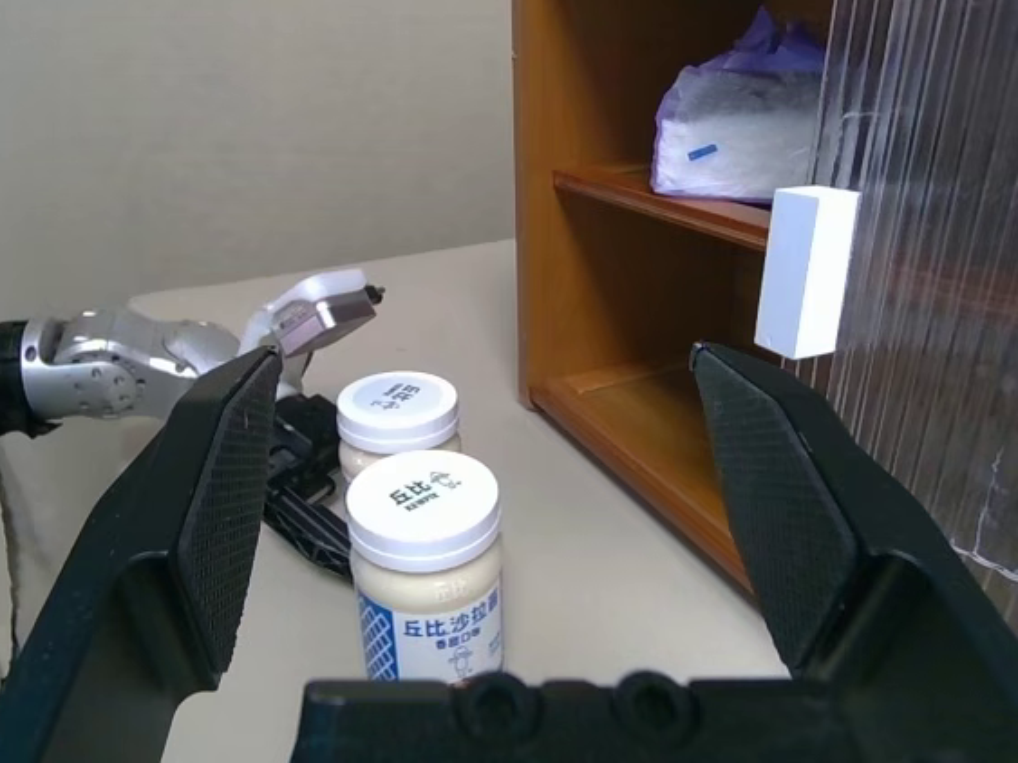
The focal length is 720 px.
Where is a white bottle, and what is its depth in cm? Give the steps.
Pixel: (422, 508)
Edge pixels: (352, 569), (500, 563)
Apparent size = √((500 − 352)² + (569 − 563)²) = 148 px
True size ≈ 5.2 cm
Distance from the camera = focal length × true size / apparent size = 720 × 5.2 / 148 = 25.3 cm
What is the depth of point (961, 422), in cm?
21.1
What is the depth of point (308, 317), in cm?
33.4
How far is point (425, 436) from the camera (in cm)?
29.9
